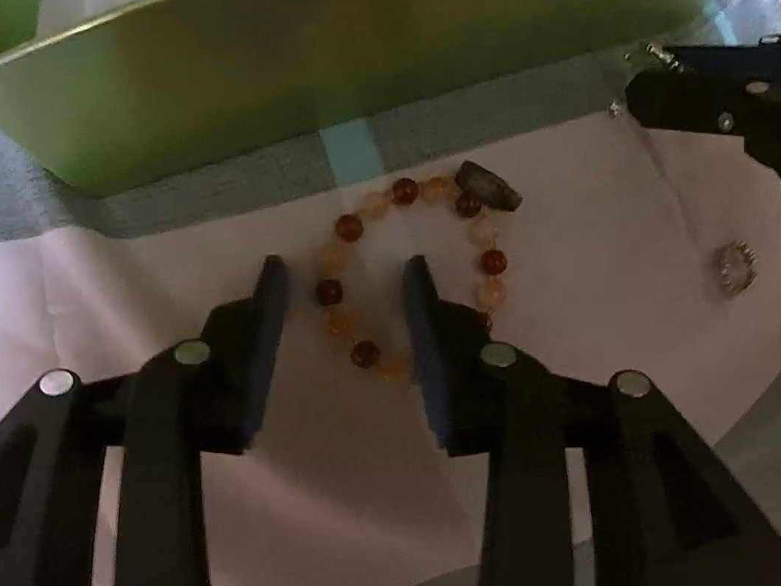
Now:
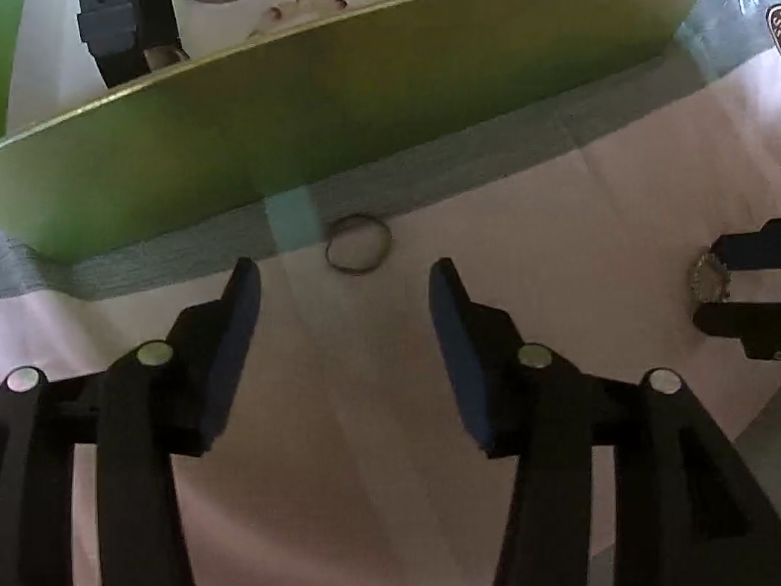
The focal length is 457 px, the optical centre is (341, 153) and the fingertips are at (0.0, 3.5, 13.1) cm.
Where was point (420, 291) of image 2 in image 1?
[479, 236]
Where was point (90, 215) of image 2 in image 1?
[125, 139]
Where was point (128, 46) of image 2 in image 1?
out of view
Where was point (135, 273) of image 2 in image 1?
[175, 208]
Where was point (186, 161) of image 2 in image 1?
[234, 83]
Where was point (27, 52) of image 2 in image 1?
out of view
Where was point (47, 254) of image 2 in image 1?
[75, 184]
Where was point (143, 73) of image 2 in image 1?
out of view
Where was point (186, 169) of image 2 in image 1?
[233, 93]
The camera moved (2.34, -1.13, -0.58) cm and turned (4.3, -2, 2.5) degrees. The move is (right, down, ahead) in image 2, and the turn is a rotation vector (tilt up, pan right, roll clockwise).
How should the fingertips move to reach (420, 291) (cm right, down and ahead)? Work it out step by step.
Same point in image 1: (479, 236)
Lens distortion: small
Without the rotation = (479, 236) rotated by (-4.3, 2, -2.5) degrees = (503, 266)
Parallax in x = 503 - 420 = 83 px
Pixels from centre = 503 - 341 = 162 px
Depth = (focal length × move right - pixels from centre × move ahead) / parallax = (457 × 2.34 - 162 × (-0.58)) / 83 = (1069.38 - (-93.96)) / 83 = 1163.34 / 83 = 14.0 cm
Right of the camera ≈ 2.5 cm
Down from the camera ≈ 4.4 cm
Offset = (right, down, depth) - fingertips = (2.5, 4.4, 14.0) - (0.0, 3.5, 13.1) = (2.5, 0.9, 0.9) cm
Between the fingers? maybe
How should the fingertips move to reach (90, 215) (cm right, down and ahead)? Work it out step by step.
Same point in image 1: (125, 139)
Lens distortion: too large to triangulate
Depth by eye ≈ 11.8 cm
Right of the camera ≈ -7.3 cm
Down from the camera ≈ 1.8 cm
Offset = (right, down, depth) - fingertips = (-7.3, 1.8, 11.8) - (0.0, 3.5, 13.1) = (-7.3, -1.7, -1.3) cm
Between the fingers? no
